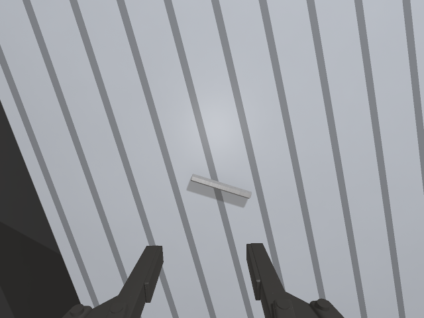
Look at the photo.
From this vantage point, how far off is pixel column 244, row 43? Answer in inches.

8.5 in

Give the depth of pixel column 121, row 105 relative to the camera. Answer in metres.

0.225 m

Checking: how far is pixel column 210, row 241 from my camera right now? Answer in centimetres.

24.8 cm

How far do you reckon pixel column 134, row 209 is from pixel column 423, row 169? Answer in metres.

0.275 m

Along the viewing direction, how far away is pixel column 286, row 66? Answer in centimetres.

21.8 cm

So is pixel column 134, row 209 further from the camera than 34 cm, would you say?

no

